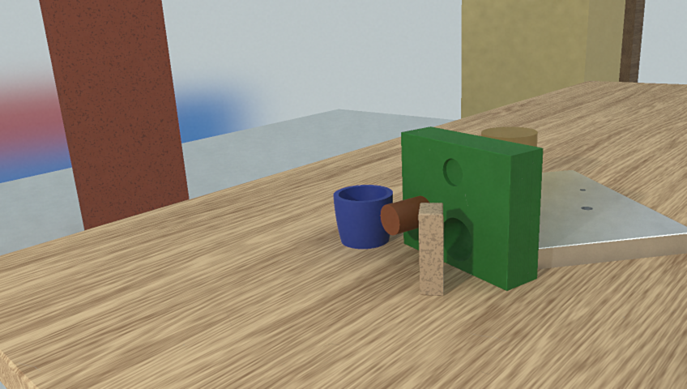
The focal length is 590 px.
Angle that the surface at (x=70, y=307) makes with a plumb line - 90 degrees
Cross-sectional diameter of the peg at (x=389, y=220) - 2.5 cm
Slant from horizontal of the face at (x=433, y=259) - 90 degrees
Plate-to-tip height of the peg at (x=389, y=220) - 3.3 cm
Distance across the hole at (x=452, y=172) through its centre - 2.1 cm
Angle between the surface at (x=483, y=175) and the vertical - 0 degrees
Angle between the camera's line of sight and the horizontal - 17 degrees
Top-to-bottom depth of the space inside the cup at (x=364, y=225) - 3.8 cm
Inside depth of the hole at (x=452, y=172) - 0.3 cm
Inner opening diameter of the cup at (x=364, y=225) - 4.3 cm
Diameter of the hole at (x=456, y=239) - 3.5 cm
